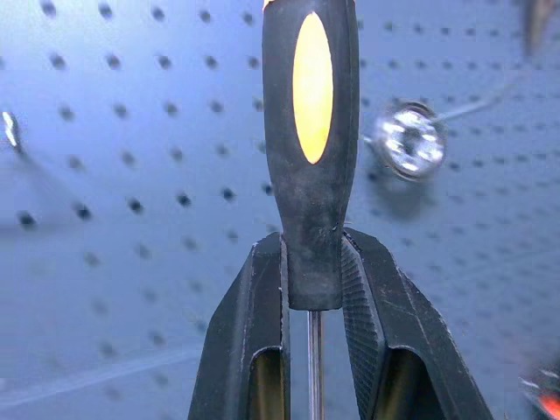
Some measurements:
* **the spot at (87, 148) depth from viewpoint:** 18 cm
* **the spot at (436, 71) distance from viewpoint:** 24 cm
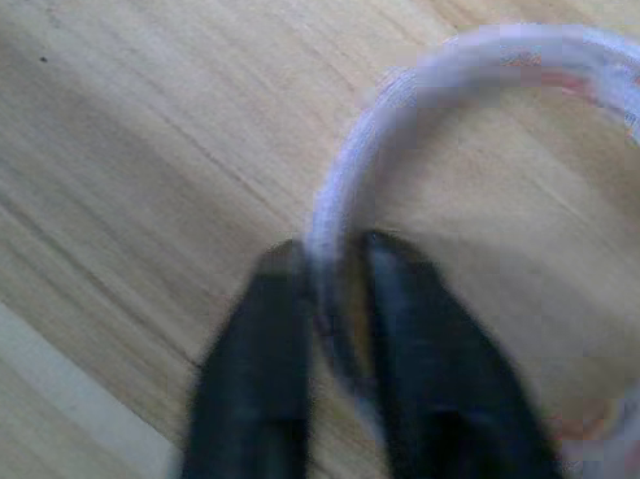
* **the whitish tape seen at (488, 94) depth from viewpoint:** 11 cm
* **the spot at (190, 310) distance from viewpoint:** 11 cm
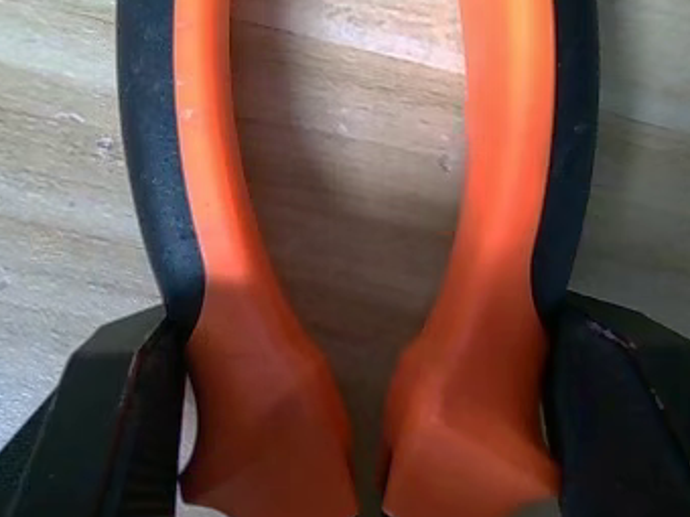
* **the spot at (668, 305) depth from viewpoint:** 11 cm
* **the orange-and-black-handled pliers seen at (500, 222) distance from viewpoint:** 9 cm
